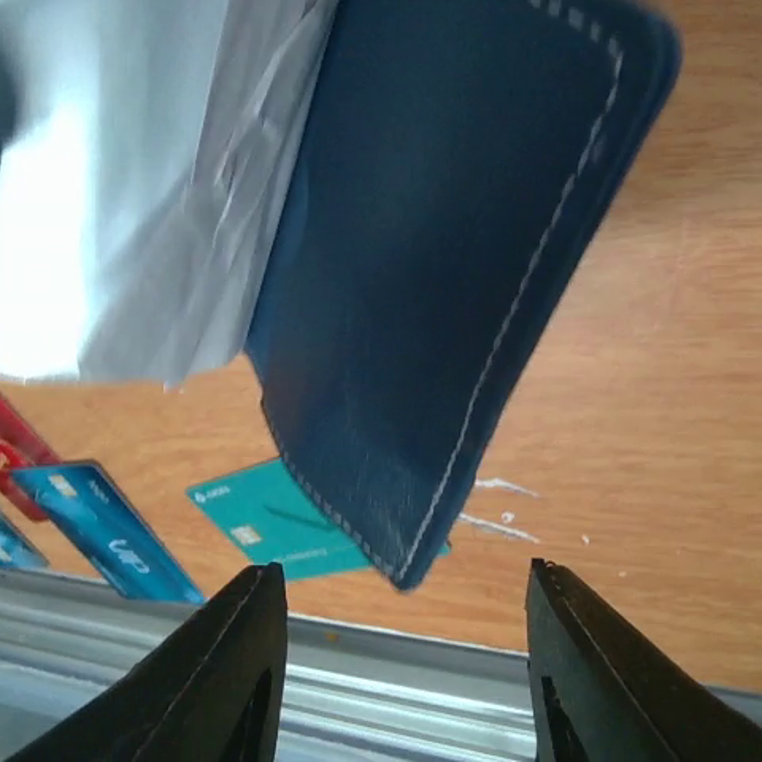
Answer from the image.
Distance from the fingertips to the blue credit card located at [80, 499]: 20 cm.
